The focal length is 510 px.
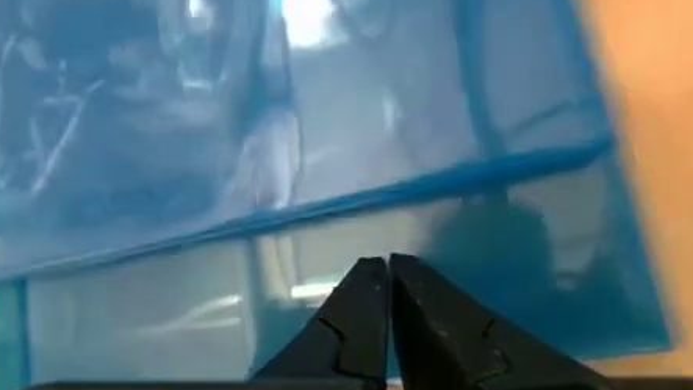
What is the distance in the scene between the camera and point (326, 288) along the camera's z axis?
123mm

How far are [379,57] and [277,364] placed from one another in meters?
0.08

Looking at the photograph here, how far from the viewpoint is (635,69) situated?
0.381 feet

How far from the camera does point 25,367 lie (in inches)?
5.55

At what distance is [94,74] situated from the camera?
14.2 centimetres

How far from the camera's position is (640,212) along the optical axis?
4.32 inches

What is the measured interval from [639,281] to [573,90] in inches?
1.73

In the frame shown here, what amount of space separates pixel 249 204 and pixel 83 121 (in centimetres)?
5.8

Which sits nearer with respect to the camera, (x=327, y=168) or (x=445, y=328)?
(x=445, y=328)

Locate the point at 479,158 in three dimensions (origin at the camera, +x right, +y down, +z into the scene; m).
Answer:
(0.029, -0.008, 0.111)

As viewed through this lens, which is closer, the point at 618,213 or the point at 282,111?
the point at 618,213

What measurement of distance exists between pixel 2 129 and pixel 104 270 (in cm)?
5.7

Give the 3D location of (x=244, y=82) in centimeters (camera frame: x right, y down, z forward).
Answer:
(-2.7, -2.9, 13.1)

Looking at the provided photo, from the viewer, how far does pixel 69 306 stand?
0.14m

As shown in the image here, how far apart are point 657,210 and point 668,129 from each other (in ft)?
0.06

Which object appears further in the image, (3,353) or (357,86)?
(3,353)

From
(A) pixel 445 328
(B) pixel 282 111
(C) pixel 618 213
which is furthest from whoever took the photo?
(B) pixel 282 111

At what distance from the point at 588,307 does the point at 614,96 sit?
4.9 cm

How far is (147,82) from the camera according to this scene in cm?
13.8

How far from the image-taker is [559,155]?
4.29 inches

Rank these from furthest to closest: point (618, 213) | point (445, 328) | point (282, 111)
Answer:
1. point (282, 111)
2. point (618, 213)
3. point (445, 328)

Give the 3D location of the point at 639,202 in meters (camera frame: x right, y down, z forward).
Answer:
(0.064, 0.002, 0.111)

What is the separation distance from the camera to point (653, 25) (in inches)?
4.58
